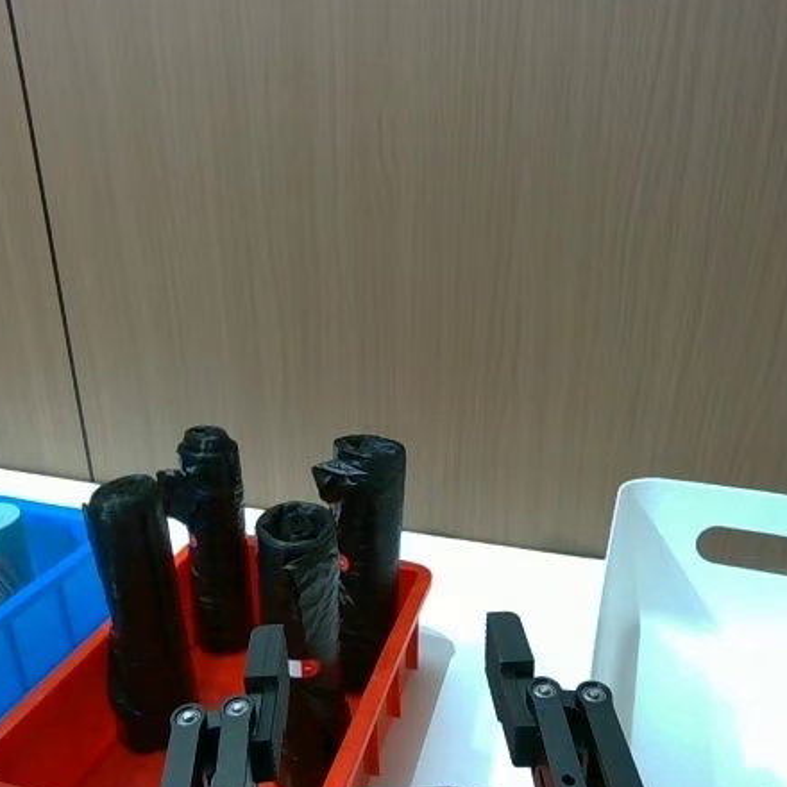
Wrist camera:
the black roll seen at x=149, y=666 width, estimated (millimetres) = 36
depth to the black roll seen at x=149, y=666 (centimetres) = 39.4
